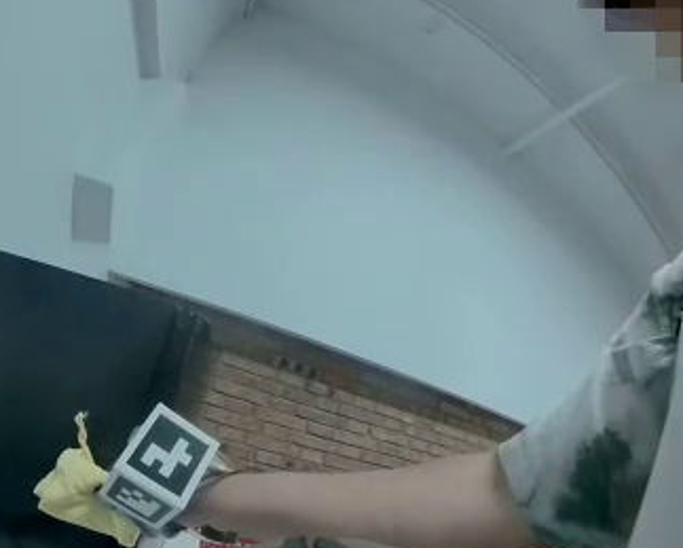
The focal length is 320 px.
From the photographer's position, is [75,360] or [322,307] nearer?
[75,360]

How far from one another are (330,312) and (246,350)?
0.40m

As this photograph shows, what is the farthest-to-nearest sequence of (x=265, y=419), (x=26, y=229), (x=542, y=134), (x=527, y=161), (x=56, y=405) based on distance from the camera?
(x=527, y=161)
(x=542, y=134)
(x=265, y=419)
(x=26, y=229)
(x=56, y=405)

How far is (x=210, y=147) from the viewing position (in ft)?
4.45

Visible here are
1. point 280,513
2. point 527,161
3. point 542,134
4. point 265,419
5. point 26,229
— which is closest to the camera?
point 280,513

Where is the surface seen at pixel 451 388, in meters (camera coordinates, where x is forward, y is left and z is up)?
(1.490, -0.563, -0.545)

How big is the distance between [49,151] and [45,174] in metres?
0.07

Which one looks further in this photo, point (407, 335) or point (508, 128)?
point (508, 128)

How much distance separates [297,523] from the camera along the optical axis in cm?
20.4

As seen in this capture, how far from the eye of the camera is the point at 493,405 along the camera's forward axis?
158.9cm

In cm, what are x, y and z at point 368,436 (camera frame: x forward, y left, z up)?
(137.9, -14.6, -76.5)

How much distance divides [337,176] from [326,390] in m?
1.00

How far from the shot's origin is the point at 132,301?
38.4cm

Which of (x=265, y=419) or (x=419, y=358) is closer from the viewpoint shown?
(x=265, y=419)

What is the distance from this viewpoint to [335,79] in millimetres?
1764

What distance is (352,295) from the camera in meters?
1.40

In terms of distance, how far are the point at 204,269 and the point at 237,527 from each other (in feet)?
3.58

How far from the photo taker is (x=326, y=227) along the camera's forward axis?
1.45 meters

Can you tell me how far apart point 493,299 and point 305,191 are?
3.849 ft

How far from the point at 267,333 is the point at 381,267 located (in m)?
0.60

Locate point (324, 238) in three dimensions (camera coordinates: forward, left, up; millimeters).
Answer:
(1428, 72, 158)

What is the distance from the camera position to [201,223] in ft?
4.04

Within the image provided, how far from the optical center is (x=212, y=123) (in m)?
1.40
